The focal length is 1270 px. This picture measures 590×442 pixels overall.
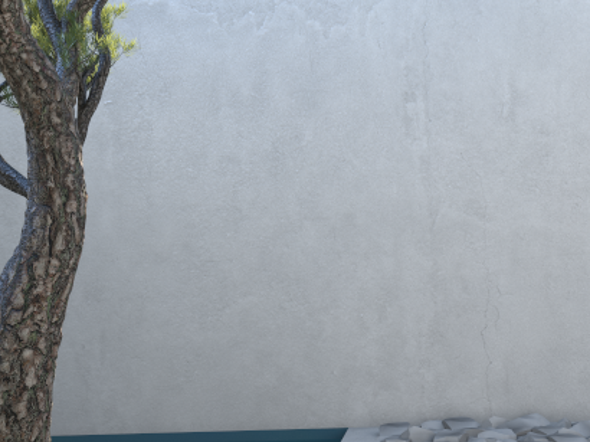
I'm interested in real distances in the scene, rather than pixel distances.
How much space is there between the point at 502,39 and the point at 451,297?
118 cm

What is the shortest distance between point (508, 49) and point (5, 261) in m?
2.47

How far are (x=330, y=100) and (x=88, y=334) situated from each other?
1521mm

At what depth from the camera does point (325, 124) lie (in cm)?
575

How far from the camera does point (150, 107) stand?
5856mm

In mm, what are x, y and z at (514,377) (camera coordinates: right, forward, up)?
(981, 5630, -702)

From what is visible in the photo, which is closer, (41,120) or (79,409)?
(41,120)

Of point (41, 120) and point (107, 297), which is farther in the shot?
point (107, 297)

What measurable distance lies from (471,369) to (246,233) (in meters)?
1.18

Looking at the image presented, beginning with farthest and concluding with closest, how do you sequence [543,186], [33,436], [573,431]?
[543,186], [573,431], [33,436]

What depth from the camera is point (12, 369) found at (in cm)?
277

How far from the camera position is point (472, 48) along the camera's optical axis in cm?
568

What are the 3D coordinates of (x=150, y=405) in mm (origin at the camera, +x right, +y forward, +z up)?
(-646, 5828, -830)

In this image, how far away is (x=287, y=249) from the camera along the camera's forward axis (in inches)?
227

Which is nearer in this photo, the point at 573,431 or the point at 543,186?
the point at 573,431

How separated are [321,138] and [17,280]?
3.06 m

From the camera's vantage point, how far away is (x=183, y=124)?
583 cm

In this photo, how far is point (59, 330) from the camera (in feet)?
9.36

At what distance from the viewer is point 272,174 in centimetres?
578

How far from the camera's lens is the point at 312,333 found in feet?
18.8

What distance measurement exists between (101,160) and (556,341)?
2208 mm

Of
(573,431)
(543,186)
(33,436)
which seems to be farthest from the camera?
(543,186)

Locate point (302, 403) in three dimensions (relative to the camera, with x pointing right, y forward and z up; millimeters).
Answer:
(38, 5742, -821)
